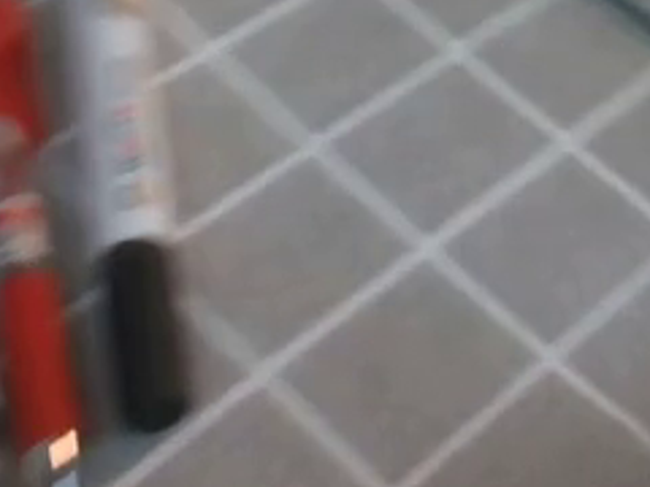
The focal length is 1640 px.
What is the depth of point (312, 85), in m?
0.40
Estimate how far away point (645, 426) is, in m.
0.35
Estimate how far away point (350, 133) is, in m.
0.39
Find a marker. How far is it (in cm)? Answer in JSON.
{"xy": [109, 36], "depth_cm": 37.9}
